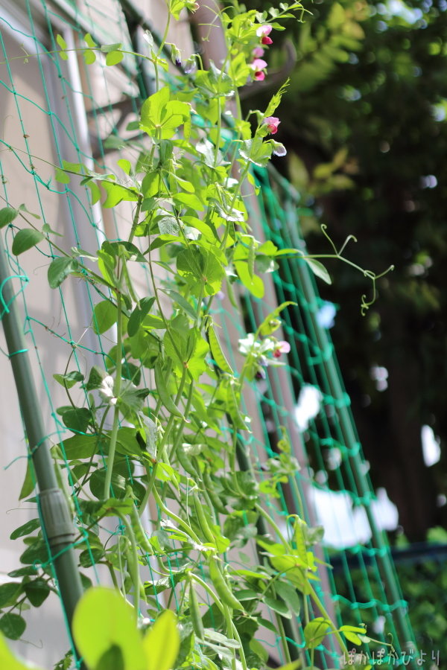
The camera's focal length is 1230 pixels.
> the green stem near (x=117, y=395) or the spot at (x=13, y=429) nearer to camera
green stem near (x=117, y=395)
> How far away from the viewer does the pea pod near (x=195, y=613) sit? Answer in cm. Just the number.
134
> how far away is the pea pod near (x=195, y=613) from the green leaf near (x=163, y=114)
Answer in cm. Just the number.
62
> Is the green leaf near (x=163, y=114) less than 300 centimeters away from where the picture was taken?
yes
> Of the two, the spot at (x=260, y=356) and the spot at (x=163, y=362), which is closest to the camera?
spot at (x=163, y=362)
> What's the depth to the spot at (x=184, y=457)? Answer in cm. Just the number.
167
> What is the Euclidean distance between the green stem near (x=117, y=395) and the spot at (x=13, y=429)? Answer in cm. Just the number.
36
